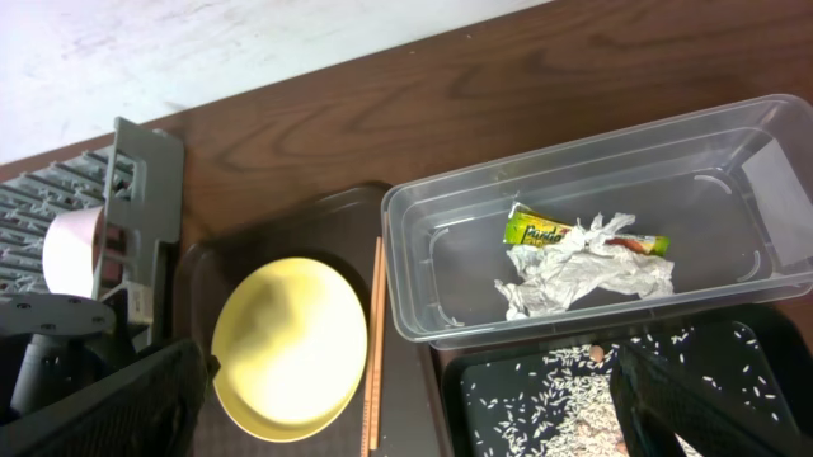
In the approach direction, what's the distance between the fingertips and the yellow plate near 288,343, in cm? About 28.2 cm
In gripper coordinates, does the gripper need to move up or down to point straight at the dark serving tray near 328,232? Down
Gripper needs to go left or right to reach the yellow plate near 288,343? Left
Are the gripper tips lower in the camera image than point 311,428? No
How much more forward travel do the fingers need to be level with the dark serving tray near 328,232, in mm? About 359 mm
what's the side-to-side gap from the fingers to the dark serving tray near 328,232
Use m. 0.089 m to the left
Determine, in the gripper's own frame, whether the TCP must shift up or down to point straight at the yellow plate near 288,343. Down
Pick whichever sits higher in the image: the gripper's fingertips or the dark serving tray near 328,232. The dark serving tray near 328,232
